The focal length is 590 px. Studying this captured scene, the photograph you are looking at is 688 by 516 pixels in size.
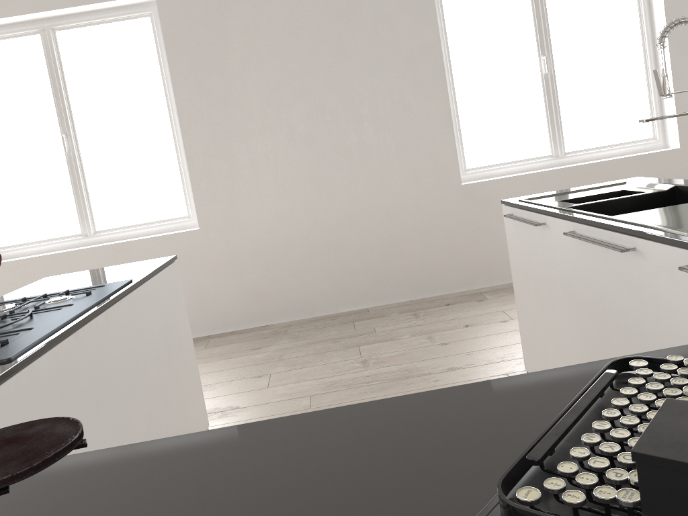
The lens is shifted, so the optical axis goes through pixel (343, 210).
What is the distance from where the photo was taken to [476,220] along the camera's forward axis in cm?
463

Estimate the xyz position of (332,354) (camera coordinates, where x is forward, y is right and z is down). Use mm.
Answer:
(3668, -73, 889)

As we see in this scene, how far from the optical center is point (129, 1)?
14.6 ft

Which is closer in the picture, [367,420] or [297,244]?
[367,420]

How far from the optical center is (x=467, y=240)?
4.64 m

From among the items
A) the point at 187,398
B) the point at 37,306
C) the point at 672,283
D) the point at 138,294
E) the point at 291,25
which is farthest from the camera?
the point at 291,25

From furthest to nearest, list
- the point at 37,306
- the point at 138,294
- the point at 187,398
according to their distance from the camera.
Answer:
the point at 187,398
the point at 138,294
the point at 37,306

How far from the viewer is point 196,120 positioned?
447 centimetres

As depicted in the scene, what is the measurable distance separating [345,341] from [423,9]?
2515mm

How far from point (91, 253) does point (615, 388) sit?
14.7 feet

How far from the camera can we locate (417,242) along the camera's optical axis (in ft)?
15.2

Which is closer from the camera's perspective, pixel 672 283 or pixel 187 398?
pixel 672 283

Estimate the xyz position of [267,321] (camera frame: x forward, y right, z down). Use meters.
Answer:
(4.63, -0.59, 0.87)

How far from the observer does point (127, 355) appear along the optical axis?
6.01ft

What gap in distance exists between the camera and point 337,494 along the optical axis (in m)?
0.55

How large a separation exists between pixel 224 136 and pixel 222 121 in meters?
0.12

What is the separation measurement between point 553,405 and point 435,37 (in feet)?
13.7

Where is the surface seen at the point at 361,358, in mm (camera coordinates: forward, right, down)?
(3512, 101, 875)

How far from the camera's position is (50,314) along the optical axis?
66.9 inches

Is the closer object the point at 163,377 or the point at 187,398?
the point at 163,377

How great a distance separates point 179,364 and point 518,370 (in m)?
1.65

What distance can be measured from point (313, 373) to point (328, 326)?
900mm

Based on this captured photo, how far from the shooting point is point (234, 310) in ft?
15.1
